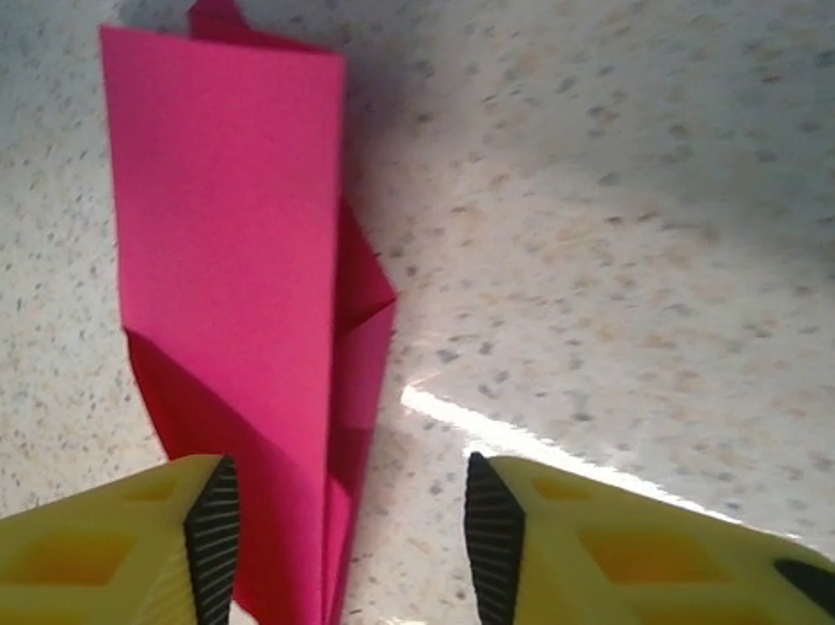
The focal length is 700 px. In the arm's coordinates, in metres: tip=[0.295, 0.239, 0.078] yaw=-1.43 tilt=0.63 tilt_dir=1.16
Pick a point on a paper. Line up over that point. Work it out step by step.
Paper: at (258, 295)
Where the gripper would land: (520, 348)
Error right in the picture ≈ -0.057 m
Error up in the picture ≈ 0.009 m
Picture right, in the arm's axes = (cos(yaw), sin(yaw)) = (cos(-1.43), sin(-1.43)) = (0.140, -0.990)
Picture up, in the arm's axes = (-sin(yaw), cos(yaw)) = (0.990, 0.140)
Move = error right × picture right + error up × picture up = -0.057 × (0.140, -0.990) + 0.009 × (0.990, 0.140) = (0.001, 0.058) m
Target = tip + move = (0.295, 0.239) + (0.001, 0.058) = (0.296, 0.297) m
Distance to move = √(0.001² + 0.058²) = 0.058 m
Lined up to begin with (within 0.02 m)? 0.058 ≥ 0.02, so no
